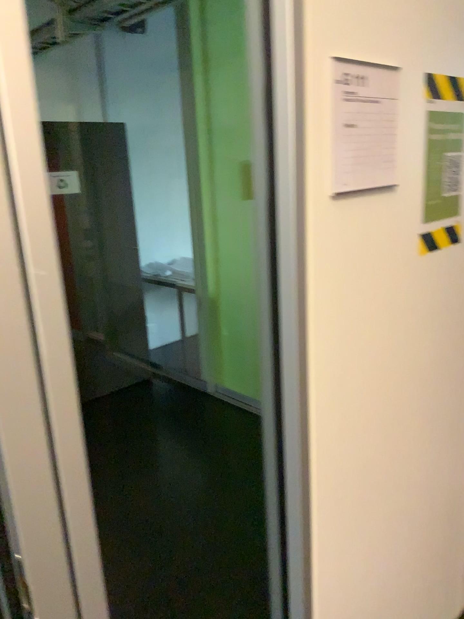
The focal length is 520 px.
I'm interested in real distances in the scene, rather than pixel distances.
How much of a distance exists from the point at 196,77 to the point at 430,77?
2.41 meters

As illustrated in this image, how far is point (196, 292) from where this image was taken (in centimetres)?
355

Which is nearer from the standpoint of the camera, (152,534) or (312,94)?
(312,94)

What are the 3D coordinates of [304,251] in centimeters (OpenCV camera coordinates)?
(12, -8, 85)

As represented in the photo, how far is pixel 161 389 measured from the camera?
12.6 ft

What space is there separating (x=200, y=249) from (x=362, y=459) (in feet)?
8.17

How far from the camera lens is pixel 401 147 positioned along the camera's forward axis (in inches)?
39.8

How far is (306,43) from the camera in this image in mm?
784

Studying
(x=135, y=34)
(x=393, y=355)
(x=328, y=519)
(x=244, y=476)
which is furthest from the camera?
(x=135, y=34)

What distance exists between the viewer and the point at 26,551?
1.96 ft

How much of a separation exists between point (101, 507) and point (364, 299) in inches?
77.9

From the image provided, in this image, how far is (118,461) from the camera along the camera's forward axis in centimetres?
286

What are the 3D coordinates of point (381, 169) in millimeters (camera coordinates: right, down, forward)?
(284, -251, 969)

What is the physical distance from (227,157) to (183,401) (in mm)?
1685

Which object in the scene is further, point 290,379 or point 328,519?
point 328,519

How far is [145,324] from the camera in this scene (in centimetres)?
450

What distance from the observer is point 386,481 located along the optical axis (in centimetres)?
119

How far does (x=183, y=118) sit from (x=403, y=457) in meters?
2.71

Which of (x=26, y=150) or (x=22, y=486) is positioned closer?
(x=26, y=150)

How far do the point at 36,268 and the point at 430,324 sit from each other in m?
0.97

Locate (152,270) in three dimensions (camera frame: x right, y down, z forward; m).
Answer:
(-0.68, -0.28, 4.46)

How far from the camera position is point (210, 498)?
8.27 ft

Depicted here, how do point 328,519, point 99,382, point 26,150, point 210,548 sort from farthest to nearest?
point 99,382 → point 210,548 → point 328,519 → point 26,150
